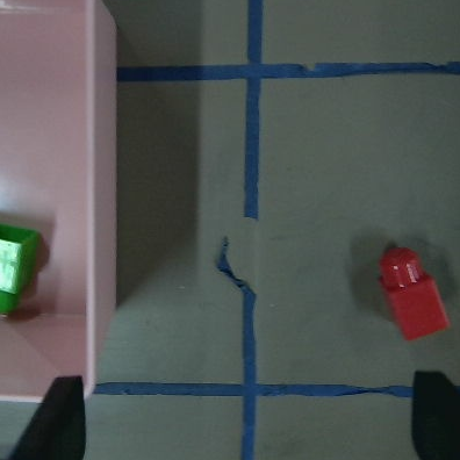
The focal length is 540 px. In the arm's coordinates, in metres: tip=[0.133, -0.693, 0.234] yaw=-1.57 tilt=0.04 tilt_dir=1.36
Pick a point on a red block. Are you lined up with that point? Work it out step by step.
Red block: at (410, 289)
Spot straight below the gripper: (235, 238)
Gap right in the image ≈ 0.116 m
Gap up in the image ≈ -0.032 m
Image right, in the arm's axes = (cos(yaw), sin(yaw)) = (cos(-1.57), sin(-1.57)) = (0.001, -1.000)
Image up, in the arm's axes = (-sin(yaw), cos(yaw)) = (1.000, 0.001)
Move = gap right × image right + gap up × image up = 0.116 × (0.001, -1.000) + (-0.032) × (1.000, 0.001) = (-0.032, -0.116) m
New position = tip + move = (0.133, -0.693) + (-0.032, -0.116) = (0.101, -0.809) m
Distance to move = √((-0.032)² + (-0.116)²) = 0.120 m
Lined up (within 0.02 m)? 0.120 ≥ 0.02, so no
